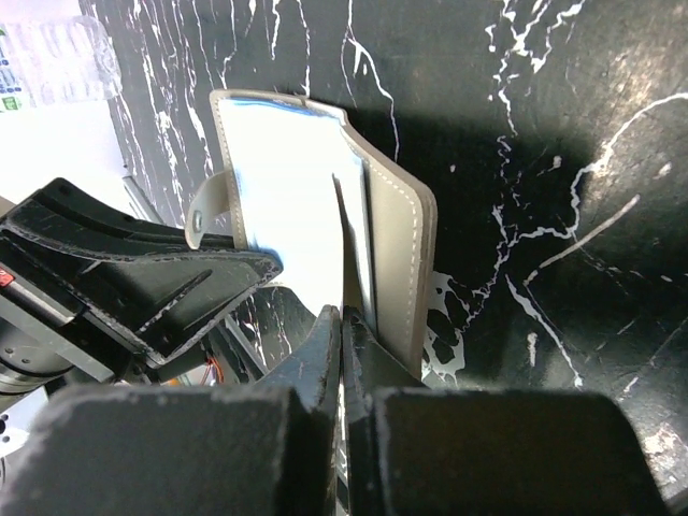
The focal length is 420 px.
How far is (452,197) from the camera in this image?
12.1 centimetres

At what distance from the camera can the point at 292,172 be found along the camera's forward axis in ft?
0.564

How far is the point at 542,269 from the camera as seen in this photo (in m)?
0.105

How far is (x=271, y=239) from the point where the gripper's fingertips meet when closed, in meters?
0.075

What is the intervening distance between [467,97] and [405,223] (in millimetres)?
37

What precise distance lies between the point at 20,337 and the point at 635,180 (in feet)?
0.831

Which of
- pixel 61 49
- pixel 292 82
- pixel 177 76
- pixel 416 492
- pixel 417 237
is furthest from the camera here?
pixel 61 49

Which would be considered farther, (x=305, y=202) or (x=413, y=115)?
(x=305, y=202)

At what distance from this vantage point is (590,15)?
7.8 cm

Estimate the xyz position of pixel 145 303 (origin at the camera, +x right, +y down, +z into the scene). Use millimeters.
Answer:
(-104, 21, 216)

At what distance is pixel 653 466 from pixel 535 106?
0.088 metres

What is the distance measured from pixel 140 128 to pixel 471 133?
40.4cm

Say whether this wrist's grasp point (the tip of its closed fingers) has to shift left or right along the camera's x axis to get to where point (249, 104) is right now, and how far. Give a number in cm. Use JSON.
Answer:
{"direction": "left", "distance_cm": 3.9}

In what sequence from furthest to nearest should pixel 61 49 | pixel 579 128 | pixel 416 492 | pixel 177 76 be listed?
pixel 61 49, pixel 177 76, pixel 579 128, pixel 416 492

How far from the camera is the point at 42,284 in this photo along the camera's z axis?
0.601ft

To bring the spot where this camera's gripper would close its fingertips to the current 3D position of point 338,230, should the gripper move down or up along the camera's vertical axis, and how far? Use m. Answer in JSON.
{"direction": "up", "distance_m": 0.031}

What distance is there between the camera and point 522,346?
11.9 centimetres

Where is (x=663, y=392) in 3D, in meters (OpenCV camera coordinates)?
(0.069, 0.029, 0.091)

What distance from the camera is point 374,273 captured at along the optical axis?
14.1 centimetres

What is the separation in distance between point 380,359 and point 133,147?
485 millimetres

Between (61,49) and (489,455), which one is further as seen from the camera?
(61,49)

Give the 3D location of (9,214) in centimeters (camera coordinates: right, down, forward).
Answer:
(-14.5, -2.1, 17.8)

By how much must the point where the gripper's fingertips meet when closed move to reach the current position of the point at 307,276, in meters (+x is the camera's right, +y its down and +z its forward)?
(-0.017, -0.013, 0.049)

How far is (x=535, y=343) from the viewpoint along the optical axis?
0.376 ft

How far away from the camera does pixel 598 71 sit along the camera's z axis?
0.080 metres

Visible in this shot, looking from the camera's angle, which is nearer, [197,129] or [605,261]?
[605,261]

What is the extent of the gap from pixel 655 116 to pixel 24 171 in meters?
0.677
